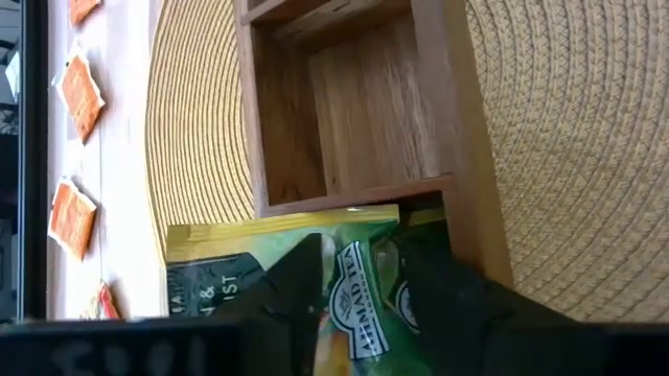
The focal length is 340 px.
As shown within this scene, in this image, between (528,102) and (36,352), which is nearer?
(36,352)

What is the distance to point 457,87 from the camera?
0.319ft

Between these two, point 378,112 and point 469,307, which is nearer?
point 469,307

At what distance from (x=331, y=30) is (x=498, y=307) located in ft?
0.405

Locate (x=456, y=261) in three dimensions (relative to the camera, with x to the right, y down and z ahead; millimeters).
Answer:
(30, 18, 85)

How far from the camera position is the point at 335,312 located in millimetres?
97

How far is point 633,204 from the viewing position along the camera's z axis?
108 millimetres

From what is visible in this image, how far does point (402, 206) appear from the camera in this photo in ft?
0.345

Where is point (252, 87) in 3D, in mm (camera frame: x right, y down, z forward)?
(-33, -40, 131)

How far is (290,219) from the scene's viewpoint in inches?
4.27

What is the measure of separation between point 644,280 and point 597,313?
0.058 ft

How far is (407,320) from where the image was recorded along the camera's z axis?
96mm

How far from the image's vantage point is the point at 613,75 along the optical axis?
0.365ft

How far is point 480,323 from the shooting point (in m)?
0.062

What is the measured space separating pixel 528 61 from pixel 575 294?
0.280 ft

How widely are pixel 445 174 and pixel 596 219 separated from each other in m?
0.061

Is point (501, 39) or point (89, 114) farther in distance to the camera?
point (89, 114)

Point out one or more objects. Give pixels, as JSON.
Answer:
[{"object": "green-and-yellow tea sachet", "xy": [261, 265]}]
